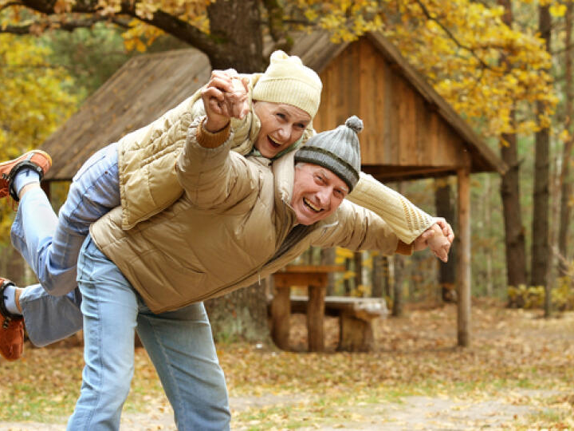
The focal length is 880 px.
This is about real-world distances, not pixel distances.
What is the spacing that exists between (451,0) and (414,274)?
71.1 ft

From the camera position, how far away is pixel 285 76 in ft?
12.6

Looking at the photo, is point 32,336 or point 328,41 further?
point 328,41

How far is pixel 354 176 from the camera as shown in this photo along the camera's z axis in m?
3.78

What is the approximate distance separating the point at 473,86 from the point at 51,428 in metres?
11.3

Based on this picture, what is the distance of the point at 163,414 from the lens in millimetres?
8411

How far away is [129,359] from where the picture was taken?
381 centimetres

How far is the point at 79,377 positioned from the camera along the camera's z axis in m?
11.1

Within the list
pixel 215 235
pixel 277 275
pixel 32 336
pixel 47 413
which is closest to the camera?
pixel 215 235

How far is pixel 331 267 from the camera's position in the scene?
14089mm

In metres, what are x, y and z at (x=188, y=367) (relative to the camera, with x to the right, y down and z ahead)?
(-0.47, 0.72, 4.19)

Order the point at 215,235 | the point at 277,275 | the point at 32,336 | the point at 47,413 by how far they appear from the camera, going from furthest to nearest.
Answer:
the point at 277,275
the point at 47,413
the point at 32,336
the point at 215,235

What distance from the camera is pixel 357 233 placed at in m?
4.31

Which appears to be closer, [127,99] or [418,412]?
[418,412]

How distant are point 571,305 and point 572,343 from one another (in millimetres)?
7557

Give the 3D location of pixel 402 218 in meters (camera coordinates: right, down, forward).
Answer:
(0.54, 0.01, 4.15)

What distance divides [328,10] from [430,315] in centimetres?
1018

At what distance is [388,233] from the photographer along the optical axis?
14.3ft

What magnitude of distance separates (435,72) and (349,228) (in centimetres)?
1700

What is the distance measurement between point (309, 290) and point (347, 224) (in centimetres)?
1050

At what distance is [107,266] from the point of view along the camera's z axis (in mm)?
3868

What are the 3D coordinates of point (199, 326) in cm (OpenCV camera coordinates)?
(-43, 54, 430)

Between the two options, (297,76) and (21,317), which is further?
(21,317)
